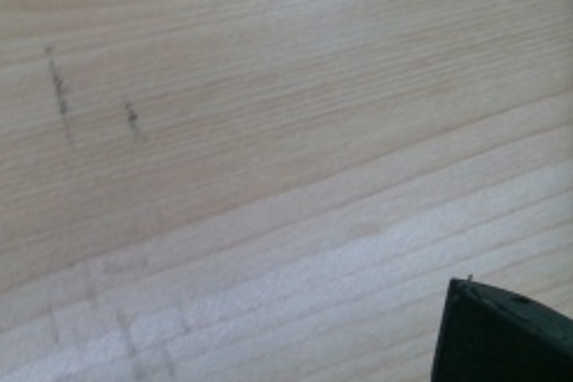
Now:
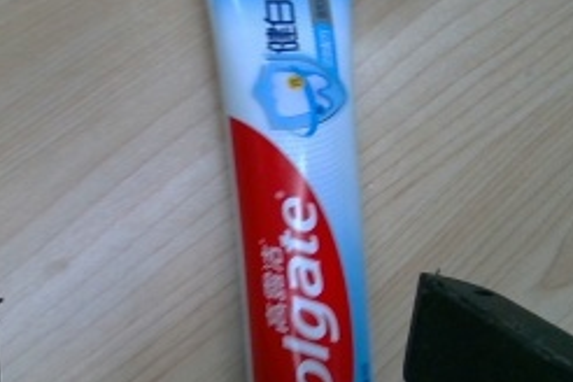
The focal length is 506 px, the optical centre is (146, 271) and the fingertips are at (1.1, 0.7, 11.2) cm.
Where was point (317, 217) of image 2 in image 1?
out of view
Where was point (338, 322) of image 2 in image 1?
out of view
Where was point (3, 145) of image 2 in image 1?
[325, 85]
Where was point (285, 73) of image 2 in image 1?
out of view
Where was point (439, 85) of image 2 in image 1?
out of view
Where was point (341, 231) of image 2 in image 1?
out of view
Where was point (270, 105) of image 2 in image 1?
out of view
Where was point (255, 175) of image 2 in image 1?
out of view
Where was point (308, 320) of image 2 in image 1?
out of view
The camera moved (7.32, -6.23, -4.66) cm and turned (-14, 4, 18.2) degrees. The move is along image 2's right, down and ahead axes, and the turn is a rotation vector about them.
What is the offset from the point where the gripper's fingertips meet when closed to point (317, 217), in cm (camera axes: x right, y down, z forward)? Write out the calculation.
Same point in image 1: out of view, so can't triangulate
Estimated depth ≈ 15.3 cm
Right of the camera = (x − centre x) × depth / focal length = (317 − 146) × 15.3 / 506 = 5.2 cm
Down from the camera = (y − centre y) × depth / focal length = (217 − 271) × 15.3 / 506 = -1.6 cm
Offset = (right, down, depth) − fingertips = (5.2, -1.6, 15.3) − (1.1, 0.7, 11.2) = (4.1, -2.3, 4.1) cm
Would closing now pinch that exact spot? no
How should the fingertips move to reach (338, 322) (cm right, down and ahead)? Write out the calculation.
Same point in image 1: out of view, so can't triangulate
Estimated depth ≈ 15.2 cm
Right of the camera = (x − centre x) × depth / focal length = (338 − 146) × 15.2 / 506 = 5.8 cm
Down from the camera = (y − centre y) × depth / focal length = (322 − 271) × 15.2 / 506 = 1.5 cm
Offset = (right, down, depth) − fingertips = (5.8, 1.5, 15.2) − (1.1, 0.7, 11.2) = (4.7, 0.8, 4.0) cm
Would closing now pinch that exact spot? no
